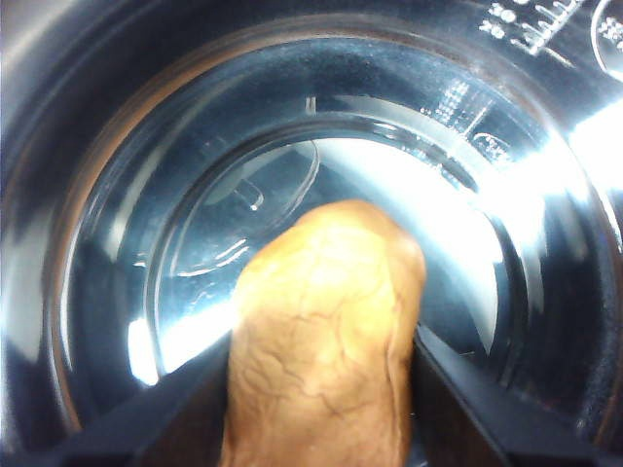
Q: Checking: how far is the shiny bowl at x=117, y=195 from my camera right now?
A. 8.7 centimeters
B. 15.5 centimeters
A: B. 15.5 centimeters
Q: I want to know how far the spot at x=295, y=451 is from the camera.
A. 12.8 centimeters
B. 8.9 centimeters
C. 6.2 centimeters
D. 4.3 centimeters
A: B. 8.9 centimeters
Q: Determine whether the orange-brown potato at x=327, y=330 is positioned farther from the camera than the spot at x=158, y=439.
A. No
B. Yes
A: B. Yes
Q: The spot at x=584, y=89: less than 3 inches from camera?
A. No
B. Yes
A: A. No
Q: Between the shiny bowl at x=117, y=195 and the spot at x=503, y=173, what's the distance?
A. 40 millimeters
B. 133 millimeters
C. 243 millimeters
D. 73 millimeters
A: B. 133 millimeters
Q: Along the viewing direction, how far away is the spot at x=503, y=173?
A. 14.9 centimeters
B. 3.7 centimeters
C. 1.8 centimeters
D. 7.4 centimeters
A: A. 14.9 centimeters
